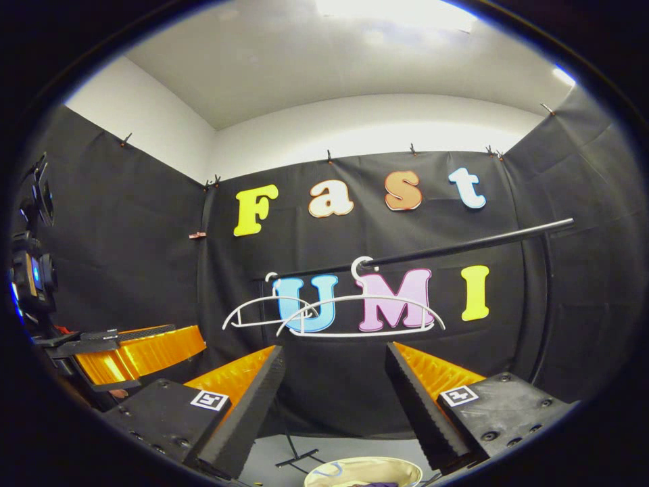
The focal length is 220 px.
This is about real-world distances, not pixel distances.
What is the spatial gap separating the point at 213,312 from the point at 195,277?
0.240 metres

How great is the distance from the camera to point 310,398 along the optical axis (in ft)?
2.648

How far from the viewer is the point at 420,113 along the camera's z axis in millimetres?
1446

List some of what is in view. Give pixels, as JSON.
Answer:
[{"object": "pale hamper", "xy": [362, 469]}]

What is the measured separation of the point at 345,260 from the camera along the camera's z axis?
97.1cm

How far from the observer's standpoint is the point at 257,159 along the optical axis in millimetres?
1579

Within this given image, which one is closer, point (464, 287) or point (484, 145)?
point (464, 287)

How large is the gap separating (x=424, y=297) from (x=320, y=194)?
0.758 meters

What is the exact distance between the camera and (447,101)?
1.462 meters

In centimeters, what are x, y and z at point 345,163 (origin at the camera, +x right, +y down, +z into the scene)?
(11.5, -50.2, 111.3)

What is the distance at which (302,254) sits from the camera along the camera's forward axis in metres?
1.015

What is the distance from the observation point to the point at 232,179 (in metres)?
1.206

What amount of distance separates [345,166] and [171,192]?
1.038m

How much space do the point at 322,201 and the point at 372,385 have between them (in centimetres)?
105.4

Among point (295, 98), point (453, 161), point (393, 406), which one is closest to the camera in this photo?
point (393, 406)

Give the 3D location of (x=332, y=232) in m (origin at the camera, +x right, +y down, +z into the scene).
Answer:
(0.037, -0.060, 1.020)

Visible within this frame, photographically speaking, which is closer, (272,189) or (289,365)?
(289,365)

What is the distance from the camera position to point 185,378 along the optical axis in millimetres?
722
